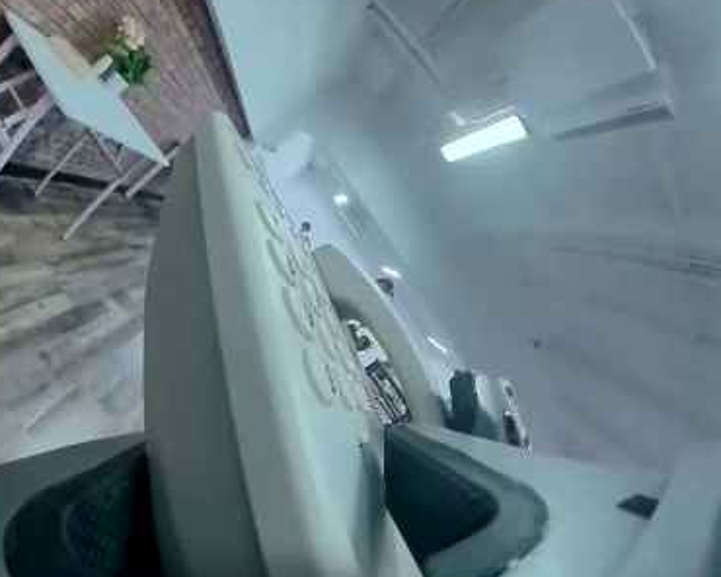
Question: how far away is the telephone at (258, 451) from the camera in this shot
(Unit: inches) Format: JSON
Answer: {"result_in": 2.0}

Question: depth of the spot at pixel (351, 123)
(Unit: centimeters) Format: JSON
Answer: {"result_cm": 368.4}

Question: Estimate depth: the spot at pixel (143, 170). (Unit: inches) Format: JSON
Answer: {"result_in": 82.3}

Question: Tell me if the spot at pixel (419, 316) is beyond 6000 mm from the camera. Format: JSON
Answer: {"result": false}

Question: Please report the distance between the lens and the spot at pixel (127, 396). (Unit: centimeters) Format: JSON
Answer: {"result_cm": 102.3}

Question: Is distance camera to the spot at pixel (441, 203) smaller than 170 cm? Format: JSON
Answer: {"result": false}

